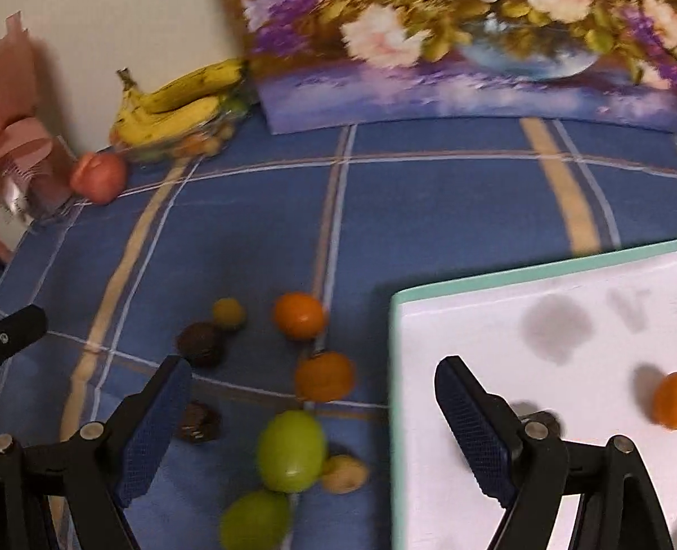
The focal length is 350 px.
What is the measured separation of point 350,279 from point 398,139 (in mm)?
171

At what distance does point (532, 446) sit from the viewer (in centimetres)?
6.5

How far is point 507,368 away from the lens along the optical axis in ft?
0.641

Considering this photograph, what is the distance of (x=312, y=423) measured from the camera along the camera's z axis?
18.6 centimetres

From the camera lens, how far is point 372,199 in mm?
293

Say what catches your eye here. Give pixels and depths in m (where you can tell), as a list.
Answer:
- blue checked tablecloth (425, 218): 0.270 m
- small yellow-green fruit (229, 314): 0.247 m
- flower painting (453, 4): 0.246 m
- pink bouquet (3, 134)

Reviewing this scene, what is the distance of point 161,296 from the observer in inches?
11.50

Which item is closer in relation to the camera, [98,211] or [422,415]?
[422,415]

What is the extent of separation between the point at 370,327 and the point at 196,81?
13.81 inches

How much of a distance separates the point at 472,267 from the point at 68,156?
2.024 feet

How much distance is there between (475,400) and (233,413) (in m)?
0.186

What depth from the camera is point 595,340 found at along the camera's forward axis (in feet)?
0.609

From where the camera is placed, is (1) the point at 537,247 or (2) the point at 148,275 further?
(2) the point at 148,275

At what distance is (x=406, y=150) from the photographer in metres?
0.320

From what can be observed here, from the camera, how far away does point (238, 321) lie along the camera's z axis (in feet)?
0.817

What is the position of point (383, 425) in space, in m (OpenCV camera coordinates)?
(0.029, 0.093, 0.199)

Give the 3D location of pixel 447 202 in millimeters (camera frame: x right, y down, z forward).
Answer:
(91, -59, 273)

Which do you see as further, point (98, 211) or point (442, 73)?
point (98, 211)
